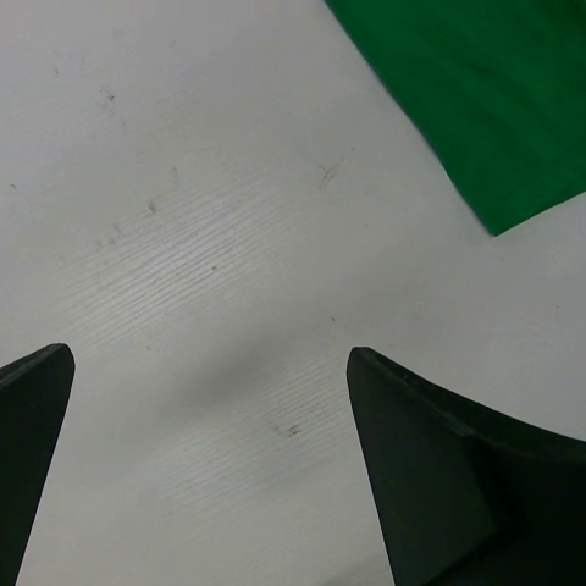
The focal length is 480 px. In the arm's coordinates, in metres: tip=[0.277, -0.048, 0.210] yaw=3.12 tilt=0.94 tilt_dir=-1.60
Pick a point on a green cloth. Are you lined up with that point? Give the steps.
Green cloth: at (509, 84)
Spot straight below the gripper: (217, 338)
Error right in the picture ≈ 0.210 m
Error up in the picture ≈ 0.184 m
Picture right, in the arm's axes = (cos(yaw), sin(yaw)) = (cos(3.12), sin(3.12)) = (-1.000, 0.022)
Picture up, in the arm's axes = (-sin(yaw), cos(yaw)) = (-0.022, -1.000)
Move = error right × picture right + error up × picture up = 0.210 × (-1.000, 0.022) + 0.184 × (-0.022, -1.000) = (-0.214, -0.179) m
New position = tip + move = (0.277, -0.048) + (-0.214, -0.179) = (0.063, -0.227) m
Length of the move = √((-0.214)² + (-0.179)²) = 0.279 m
Lined up (within 0.02 m)? 0.279 ≥ 0.02, so no
